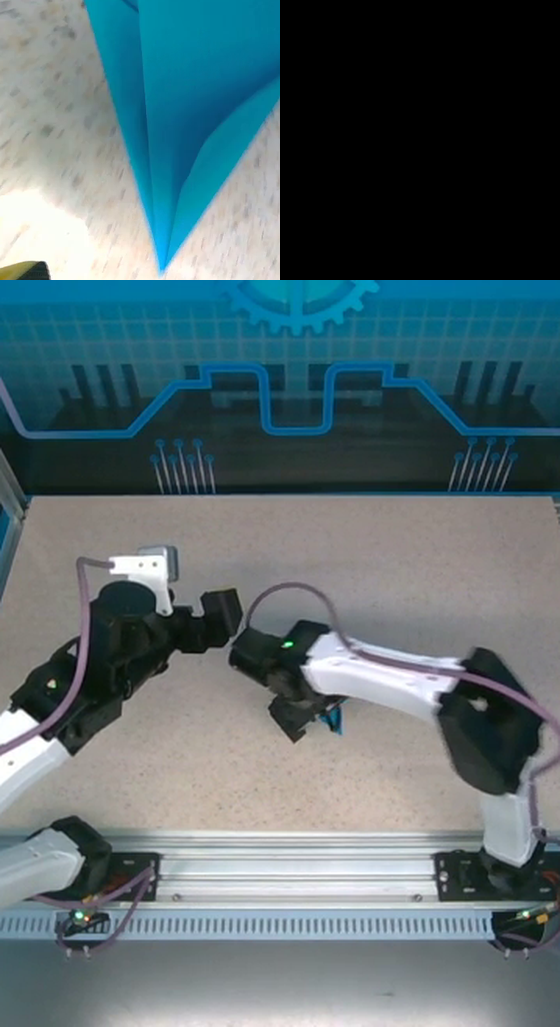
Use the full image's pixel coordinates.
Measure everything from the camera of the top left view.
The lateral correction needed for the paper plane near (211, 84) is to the right.
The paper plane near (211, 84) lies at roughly 13 cm from the camera.
